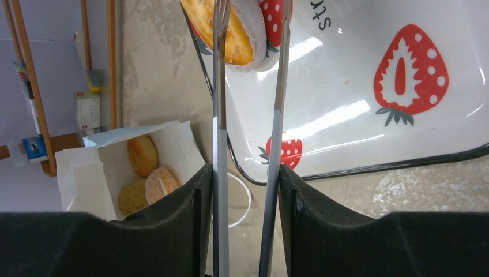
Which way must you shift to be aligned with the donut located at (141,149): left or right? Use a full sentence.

For alignment with the donut located at (141,149), the direction of travel is left.

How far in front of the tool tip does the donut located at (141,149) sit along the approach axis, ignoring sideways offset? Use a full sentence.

The along-axis distance from the fingertips to the donut located at (141,149) works out to 21.8 cm.

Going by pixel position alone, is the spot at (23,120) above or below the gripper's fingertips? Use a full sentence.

The spot at (23,120) appears above the gripper's fingertips in the shot.

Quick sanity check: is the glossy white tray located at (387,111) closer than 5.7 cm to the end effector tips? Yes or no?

No.

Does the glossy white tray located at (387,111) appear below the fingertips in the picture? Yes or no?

No.

